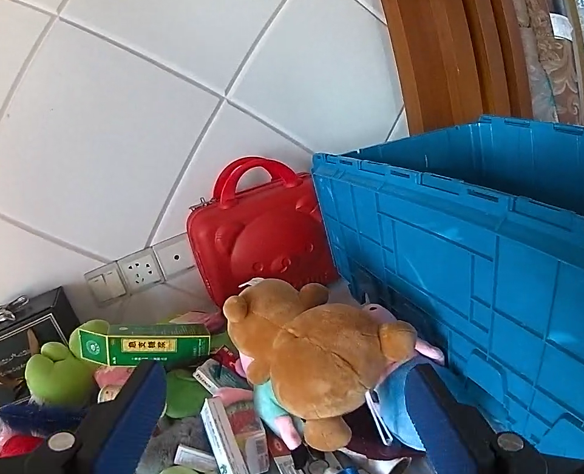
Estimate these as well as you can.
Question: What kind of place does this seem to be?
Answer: A cluttered indoor room

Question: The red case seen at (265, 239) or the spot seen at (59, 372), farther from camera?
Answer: The red case

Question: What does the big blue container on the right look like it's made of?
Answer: Plastic

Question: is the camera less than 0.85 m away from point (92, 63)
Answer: Yes

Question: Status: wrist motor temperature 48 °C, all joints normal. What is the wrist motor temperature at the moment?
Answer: 48 °C

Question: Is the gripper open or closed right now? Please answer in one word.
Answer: Open

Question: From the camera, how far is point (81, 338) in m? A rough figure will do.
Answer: 0.46 m

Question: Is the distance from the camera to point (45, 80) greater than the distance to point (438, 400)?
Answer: Yes

